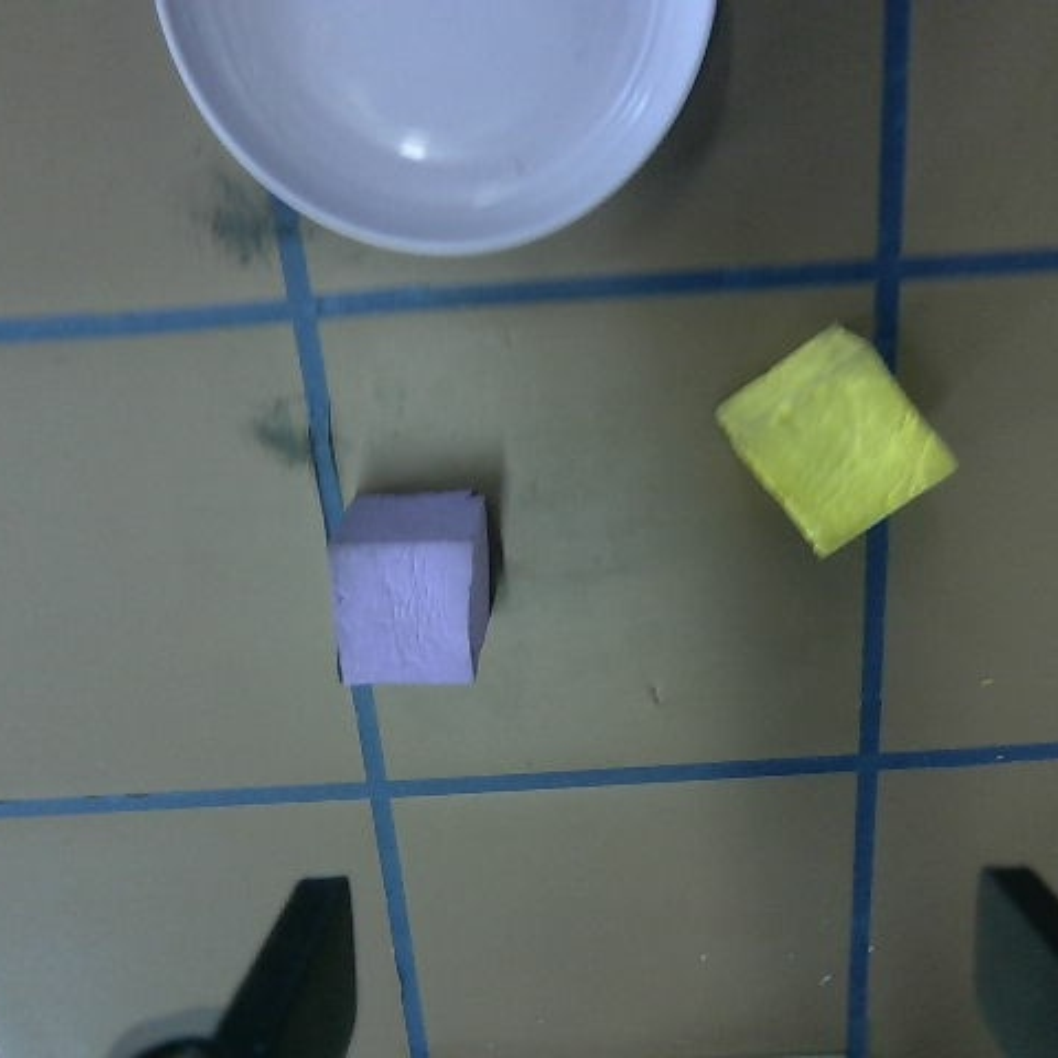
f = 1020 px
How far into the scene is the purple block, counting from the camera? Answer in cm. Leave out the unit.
39.3

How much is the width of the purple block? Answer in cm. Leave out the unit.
6.1

